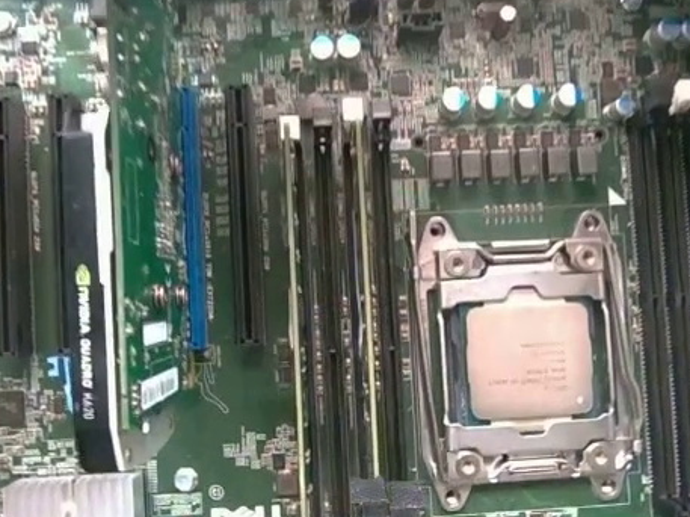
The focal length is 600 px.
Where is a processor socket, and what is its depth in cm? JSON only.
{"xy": [527, 360], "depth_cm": 20.6}
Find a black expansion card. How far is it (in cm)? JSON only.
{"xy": [85, 298], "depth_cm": 14.2}
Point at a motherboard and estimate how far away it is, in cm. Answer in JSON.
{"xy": [258, 466], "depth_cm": 21.0}
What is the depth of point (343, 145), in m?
0.209
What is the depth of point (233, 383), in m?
0.211
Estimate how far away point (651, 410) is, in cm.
21.2
